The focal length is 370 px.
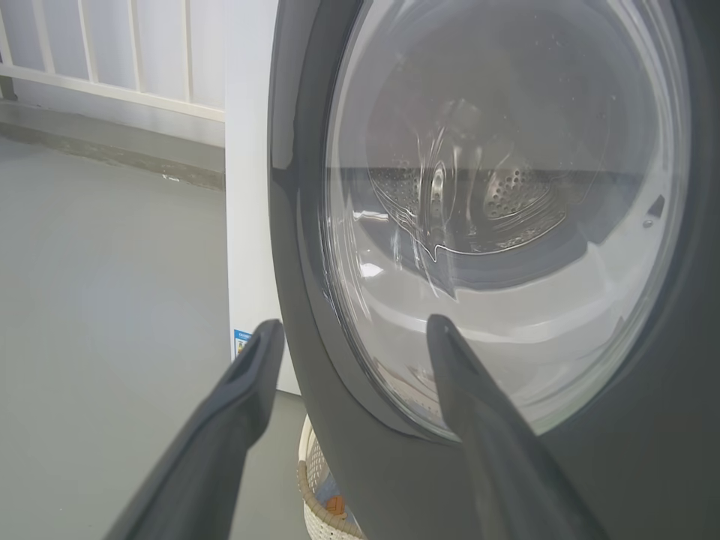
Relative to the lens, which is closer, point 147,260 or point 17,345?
point 17,345

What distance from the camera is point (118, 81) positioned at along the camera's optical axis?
3.689 feet

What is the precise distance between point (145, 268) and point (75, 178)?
0.561 metres

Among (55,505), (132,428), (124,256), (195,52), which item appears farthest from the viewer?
(195,52)

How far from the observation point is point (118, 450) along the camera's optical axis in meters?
0.509

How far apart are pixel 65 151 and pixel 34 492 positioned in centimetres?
113.6

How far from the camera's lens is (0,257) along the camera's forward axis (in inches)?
30.05

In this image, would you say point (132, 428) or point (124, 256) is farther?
point (124, 256)

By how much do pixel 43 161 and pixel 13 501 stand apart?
3.687ft

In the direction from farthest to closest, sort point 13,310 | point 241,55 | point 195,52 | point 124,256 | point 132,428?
point 195,52 → point 124,256 → point 13,310 → point 132,428 → point 241,55

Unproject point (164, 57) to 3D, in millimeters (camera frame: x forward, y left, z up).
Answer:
(1071, 576, 627)

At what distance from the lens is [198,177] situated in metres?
1.171

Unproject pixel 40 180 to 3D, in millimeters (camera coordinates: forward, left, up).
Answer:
(1062, 935, 262)

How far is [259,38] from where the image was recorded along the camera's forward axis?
355 mm

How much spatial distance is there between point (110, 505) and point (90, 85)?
1223 millimetres

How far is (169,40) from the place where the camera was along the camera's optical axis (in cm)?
104.2

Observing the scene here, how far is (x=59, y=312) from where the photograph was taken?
0.680m

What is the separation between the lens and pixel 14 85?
3.935ft

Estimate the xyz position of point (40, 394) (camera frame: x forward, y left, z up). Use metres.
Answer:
(0.551, 0.480, -0.188)

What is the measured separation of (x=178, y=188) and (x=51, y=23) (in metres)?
0.592

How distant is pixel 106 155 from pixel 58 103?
0.310 meters

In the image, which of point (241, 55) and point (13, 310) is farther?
point (13, 310)

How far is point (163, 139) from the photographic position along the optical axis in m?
1.221
